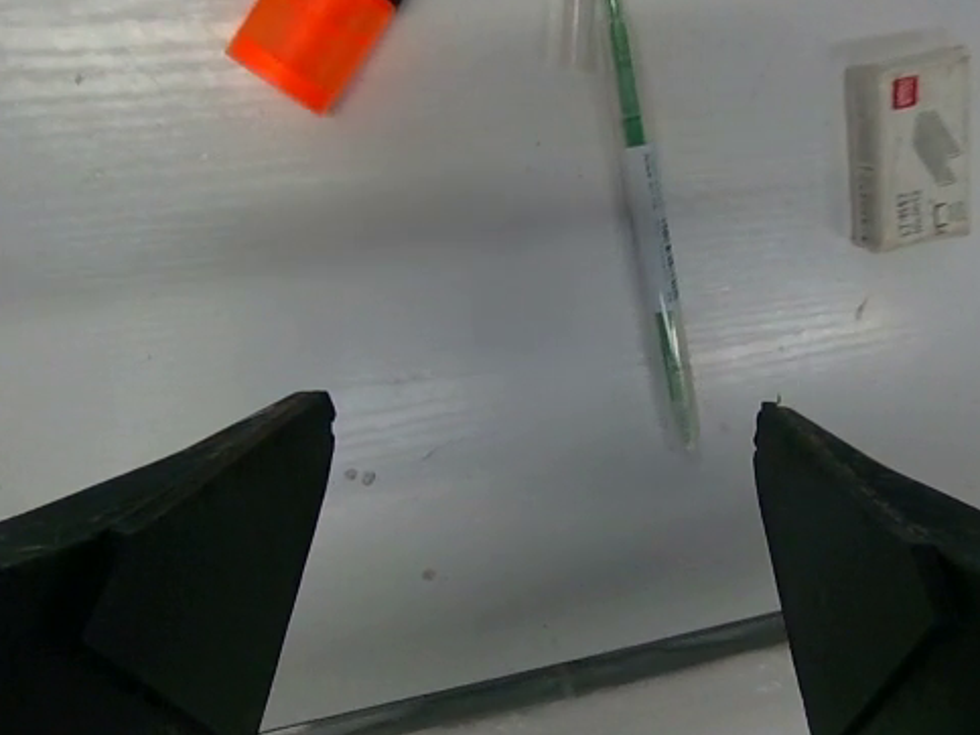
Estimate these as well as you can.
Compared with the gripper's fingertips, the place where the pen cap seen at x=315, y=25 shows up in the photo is higher.
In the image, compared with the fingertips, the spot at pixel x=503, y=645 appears lower.
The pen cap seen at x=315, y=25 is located 10.7 cm from the end effector's fingertips.
